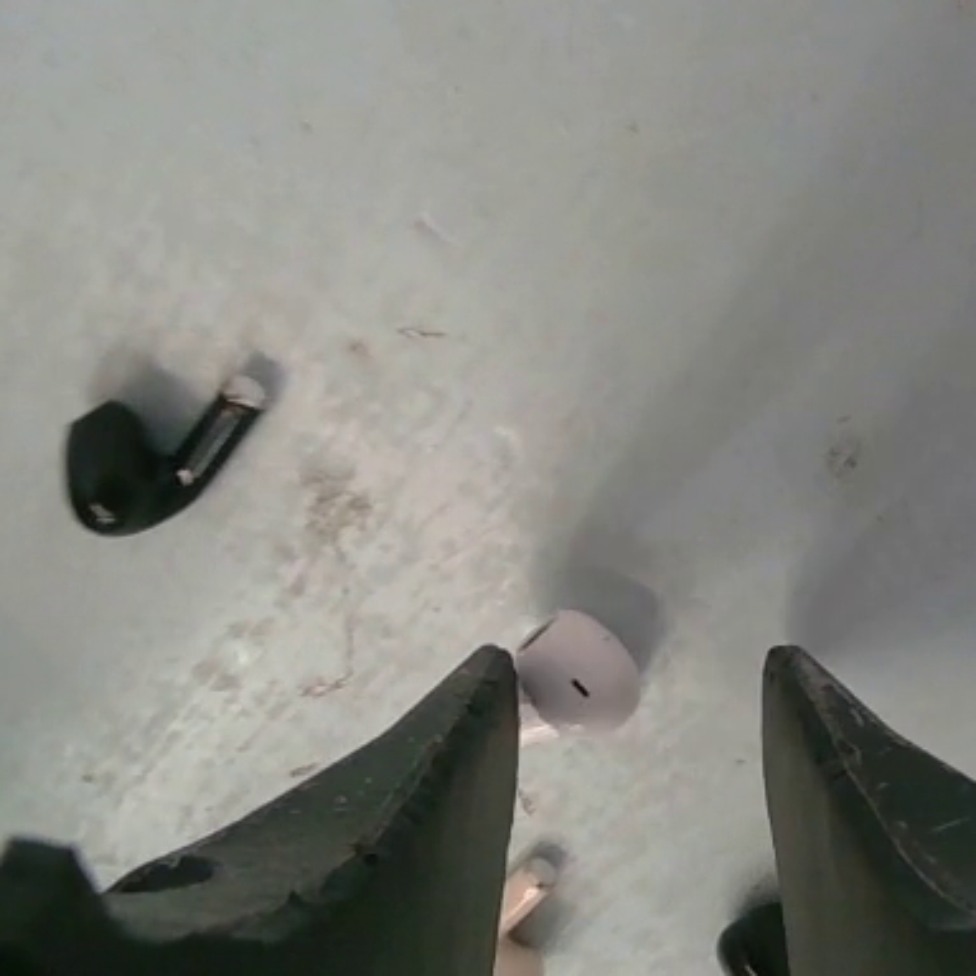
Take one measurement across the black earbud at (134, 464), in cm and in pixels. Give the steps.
Real span ≈ 2.4 cm
Endpoints: (67, 478), (241, 442)
Apparent span = √((241 − 67)² + (478 − 442)²) = 178 px
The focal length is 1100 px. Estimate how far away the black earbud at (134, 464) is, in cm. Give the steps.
Depth = focal length × real span / apparent span = 1100 × 2.4 / 178 = 14.8 cm
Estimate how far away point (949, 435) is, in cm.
13.5
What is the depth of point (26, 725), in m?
0.187
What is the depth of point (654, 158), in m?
0.125
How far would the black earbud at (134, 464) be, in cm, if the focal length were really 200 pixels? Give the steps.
Depth = focal length × real span / apparent span = 200 × 2.4 / 178 = 2.7 cm
